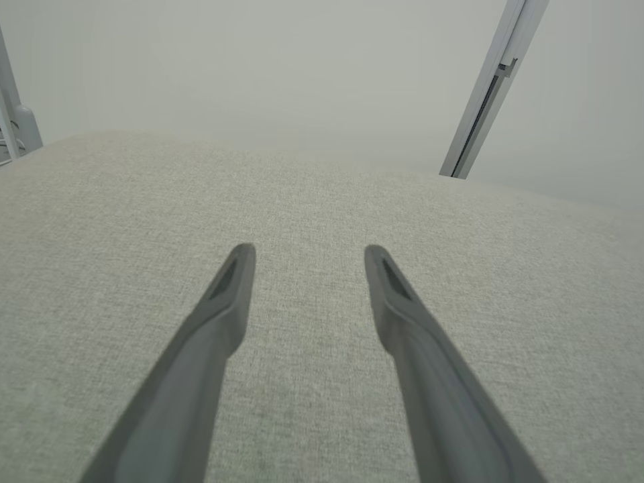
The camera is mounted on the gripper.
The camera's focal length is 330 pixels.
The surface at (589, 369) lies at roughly 0.202 meters from the camera.
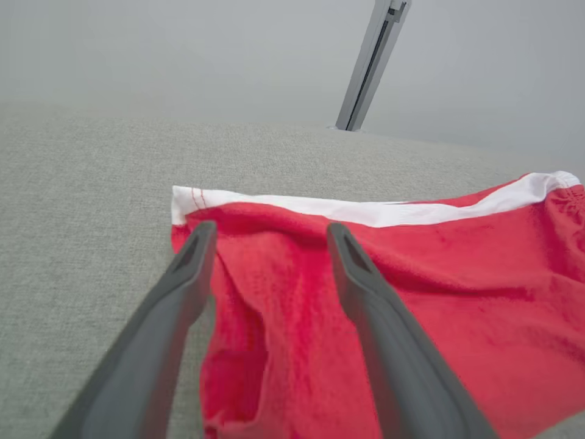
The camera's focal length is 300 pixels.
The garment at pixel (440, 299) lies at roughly 0.182 meters from the camera.
